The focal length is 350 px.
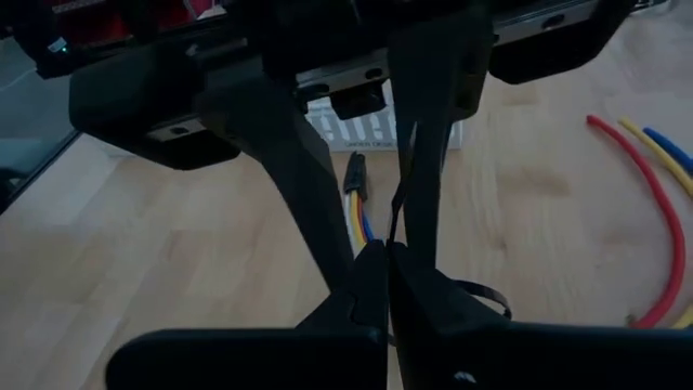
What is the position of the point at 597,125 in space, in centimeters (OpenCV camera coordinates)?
(18.5, -5.2, 26.1)

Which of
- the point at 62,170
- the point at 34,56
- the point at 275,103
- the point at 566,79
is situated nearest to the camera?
the point at 275,103

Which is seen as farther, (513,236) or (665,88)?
(665,88)

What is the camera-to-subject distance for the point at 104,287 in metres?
0.275

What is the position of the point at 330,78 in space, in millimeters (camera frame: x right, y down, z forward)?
(-6, -43, 133)

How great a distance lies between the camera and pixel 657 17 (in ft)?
1.088

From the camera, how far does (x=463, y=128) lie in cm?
29.7

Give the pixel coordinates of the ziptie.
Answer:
(406, 187)

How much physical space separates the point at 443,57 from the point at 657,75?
285mm

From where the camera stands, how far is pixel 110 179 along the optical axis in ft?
1.225

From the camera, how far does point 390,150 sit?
0.301 meters

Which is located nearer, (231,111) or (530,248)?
(231,111)

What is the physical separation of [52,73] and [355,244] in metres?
0.684

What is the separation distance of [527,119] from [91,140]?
0.484 metres

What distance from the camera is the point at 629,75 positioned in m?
0.289

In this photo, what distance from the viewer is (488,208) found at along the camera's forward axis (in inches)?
9.36

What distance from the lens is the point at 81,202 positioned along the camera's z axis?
0.358m

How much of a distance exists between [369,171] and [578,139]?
15.6 cm
